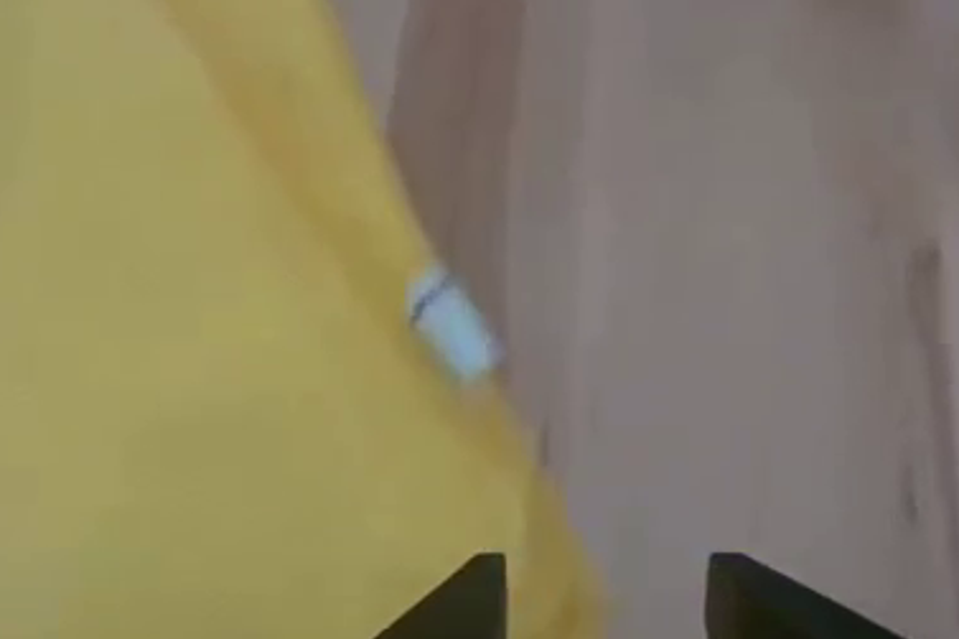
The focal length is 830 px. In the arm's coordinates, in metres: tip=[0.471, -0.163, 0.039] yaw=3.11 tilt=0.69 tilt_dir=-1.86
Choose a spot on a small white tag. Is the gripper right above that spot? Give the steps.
Small white tag: pixel (443, 316)
Spot straight below the gripper: (532, 614)
Error right in the image ≈ -0.019 m
Error up in the image ≈ 0.057 m
Image right, in the arm's axes = (cos(yaw), sin(yaw)) = (cos(3.11), sin(3.11)) = (-1.000, 0.032)
Image up, in the arm's axes = (-sin(yaw), cos(yaw)) = (-0.032, -1.000)
Move = error right · image right + error up · image up = -0.019 · (-1.000, 0.032) + 0.057 · (-0.032, -1.000) = (0.017, -0.058) m
New position = tip + move = (0.471, -0.163) + (0.017, -0.058) = (0.488, -0.221) m
Length of the move = √(0.017² + (-0.058)²) = 0.060 m
Lined up (within 0.02 m)? 0.060 ≥ 0.02, so no
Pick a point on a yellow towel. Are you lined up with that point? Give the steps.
Yellow towel: pixel (110, 462)
Spot straight below the gripper: (532, 614)
Error right in the image ≈ -0.078 m
Error up in the image ≈ 0.025 m
Image right, in the arm's axes = (cos(yaw), sin(yaw)) = (cos(3.11), sin(3.11)) = (-1.000, 0.032)
Image up, in the arm's axes = (-sin(yaw), cos(yaw)) = (-0.032, -1.000)
Move = error right · image right + error up · image up = -0.078 · (-1.000, 0.032) + 0.025 · (-0.032, -1.000) = (0.077, -0.027) m
New position = tip + move = (0.471, -0.163) + (0.077, -0.027) = (0.548, -0.190) m
Length of the move = √(0.077² + (-0.027)²) = 0.082 m
Lined up (within 0.02 m)? 0.082 ≥ 0.02, so no
